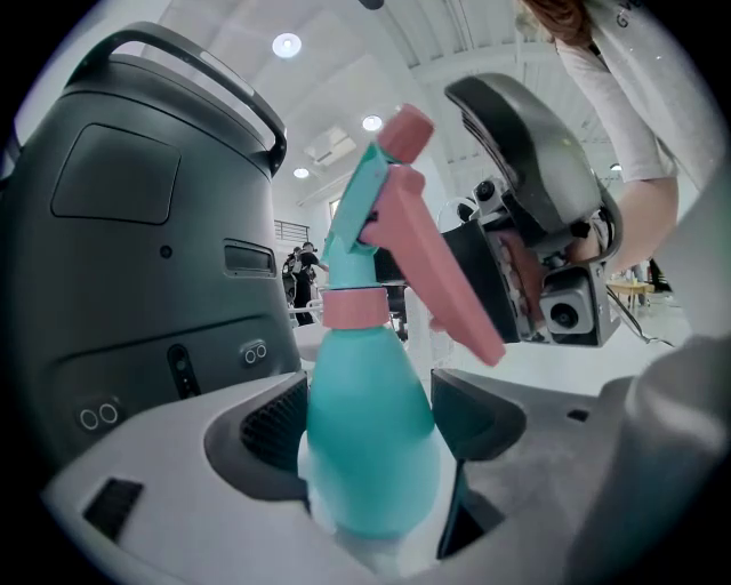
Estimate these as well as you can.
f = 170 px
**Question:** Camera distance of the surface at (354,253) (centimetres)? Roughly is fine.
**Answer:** Maybe 9 centimetres.

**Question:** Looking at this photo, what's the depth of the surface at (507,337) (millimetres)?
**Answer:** Close to 97 millimetres.

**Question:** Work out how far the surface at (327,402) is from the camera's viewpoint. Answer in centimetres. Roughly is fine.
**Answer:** 8 centimetres from the camera.

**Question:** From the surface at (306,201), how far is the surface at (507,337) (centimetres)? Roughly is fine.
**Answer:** Roughly 682 centimetres.

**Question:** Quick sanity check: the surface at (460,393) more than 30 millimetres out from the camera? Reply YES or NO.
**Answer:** YES

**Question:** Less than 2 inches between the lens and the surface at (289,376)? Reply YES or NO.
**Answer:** NO

